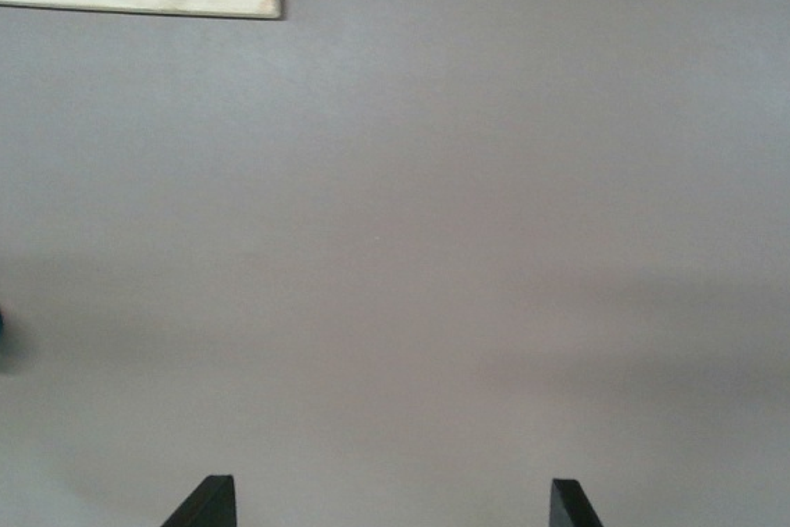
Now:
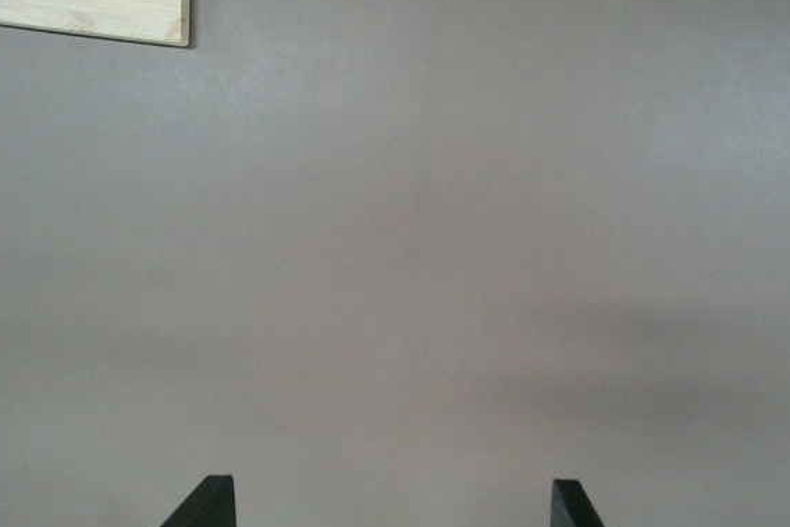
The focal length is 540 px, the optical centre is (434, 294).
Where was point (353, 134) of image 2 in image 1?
[452, 100]
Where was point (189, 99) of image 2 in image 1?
[282, 73]
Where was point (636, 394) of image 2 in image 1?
[756, 365]
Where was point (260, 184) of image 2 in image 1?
[356, 158]
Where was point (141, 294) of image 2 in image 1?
[237, 277]
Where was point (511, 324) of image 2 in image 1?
[620, 295]
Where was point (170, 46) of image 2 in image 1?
[262, 19]
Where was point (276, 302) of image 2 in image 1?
[373, 280]
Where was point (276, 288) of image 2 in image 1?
[373, 266]
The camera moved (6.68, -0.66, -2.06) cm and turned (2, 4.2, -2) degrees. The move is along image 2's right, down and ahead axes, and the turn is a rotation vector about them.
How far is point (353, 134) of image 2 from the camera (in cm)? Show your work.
Match in image 1: (452, 100)
Lens distortion: small
Corrected for the turn = (452, 100) rotated by (-2, -4.2, 2) degrees = (419, 121)
Parallax in x = 419 - 353 = 66 px
Pixels from centre = 419 - 434 = -15 px
Depth = (focal length × move right - pixels from centre × move ahead) / parallax = (540 × 6.68 - (-15) × (-2.06)) / 66 = (3607.2 - 30.9) / 66 = 3576.3 / 66 = 54.2 cm
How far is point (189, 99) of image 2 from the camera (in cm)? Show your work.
Match in image 1: (282, 73)
Lens distortion: small
Corrected for the turn = (282, 73) rotated by (-2, -4.2, 2) degrees = (248, 84)
Parallax in x = 248 - 189 = 59 px
Pixels from centre = 248 - 434 = -186 px
Depth = (focal length × move right - pixels from centre × move ahead) / parallax = (540 × 6.68 - (-186) × (-2.06)) / 59 = (3607.2 - 383.16) / 59 = 3224.04 / 59 = 54.6 cm
